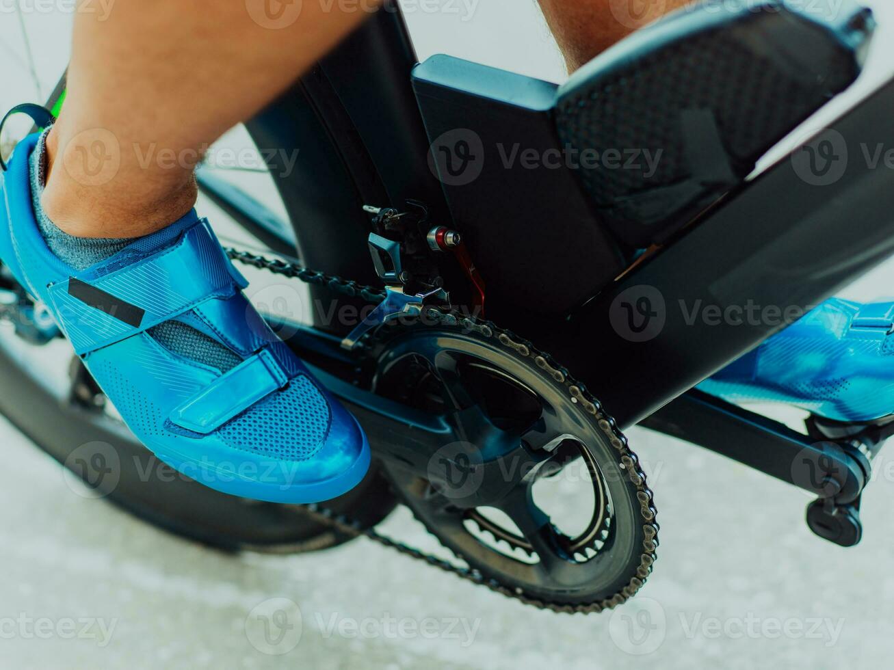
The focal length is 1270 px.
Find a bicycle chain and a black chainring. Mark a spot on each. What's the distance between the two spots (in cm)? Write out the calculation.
Bicycle chain: pixel (539, 362), depth ≈ 67.7 cm
Black chainring: pixel (552, 448), depth ≈ 72.4 cm
Difference in the image plane ≈ 5.1 cm
Depth difference = 72.4 - 67.7 = 4.7 cm
Straight-line distance = √(difference in the image plane² + depth difference²) = √(5.1² + 4.7²) = 6.9 cm
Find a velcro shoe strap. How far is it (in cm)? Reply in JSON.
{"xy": [142, 290], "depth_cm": 69.8}
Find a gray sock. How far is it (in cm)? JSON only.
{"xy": [108, 248], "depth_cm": 69.7}
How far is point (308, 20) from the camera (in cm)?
59.9
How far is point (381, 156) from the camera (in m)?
0.716
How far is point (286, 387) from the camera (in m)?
0.727
